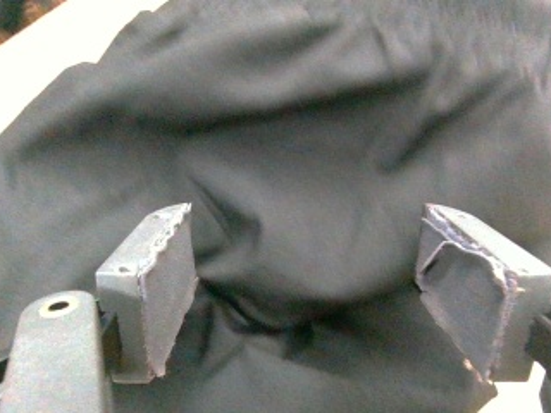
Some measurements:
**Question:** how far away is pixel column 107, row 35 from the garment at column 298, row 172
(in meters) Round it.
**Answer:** ~0.29 m

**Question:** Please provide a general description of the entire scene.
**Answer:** A dark grey, wrinkled piece of fabric with a gathered section near the top fills most of the view and lies on a pale surface. Two grey gripper fingers with worn, rough edges are open above it, one on the left and one on the right.

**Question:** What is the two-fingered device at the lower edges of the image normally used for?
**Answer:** It is normally used for grasping and holding objects.

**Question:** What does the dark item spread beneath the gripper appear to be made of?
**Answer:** It appears to be made of a soft woven fabric.

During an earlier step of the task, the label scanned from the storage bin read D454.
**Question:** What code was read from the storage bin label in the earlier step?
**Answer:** The code was D454.

